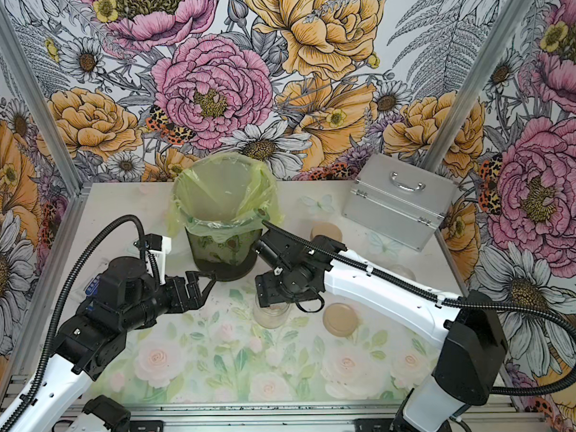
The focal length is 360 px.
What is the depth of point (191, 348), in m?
0.880
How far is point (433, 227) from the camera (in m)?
0.979
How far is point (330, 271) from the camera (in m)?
0.551
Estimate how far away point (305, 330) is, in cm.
91.8
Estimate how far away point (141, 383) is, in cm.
82.8
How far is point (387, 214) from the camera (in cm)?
101.6
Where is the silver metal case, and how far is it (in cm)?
(405, 202), 98.4 cm
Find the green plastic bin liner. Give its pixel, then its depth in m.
(225, 197), 0.941 m
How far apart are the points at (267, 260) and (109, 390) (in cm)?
48.7
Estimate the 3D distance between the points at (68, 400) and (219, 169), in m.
0.604
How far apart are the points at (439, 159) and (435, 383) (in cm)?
87.0
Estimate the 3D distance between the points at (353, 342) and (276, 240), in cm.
42.8
